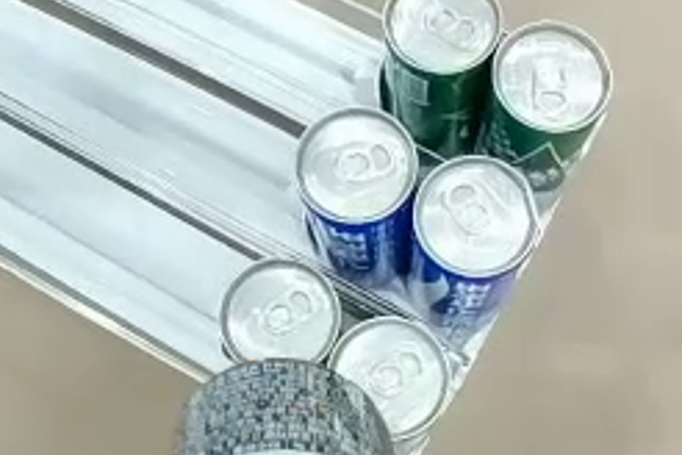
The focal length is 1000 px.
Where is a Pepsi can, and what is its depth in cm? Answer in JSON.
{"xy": [356, 153], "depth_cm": 41.1}
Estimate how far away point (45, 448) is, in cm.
54.8
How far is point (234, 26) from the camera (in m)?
0.572
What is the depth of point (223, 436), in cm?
16.9
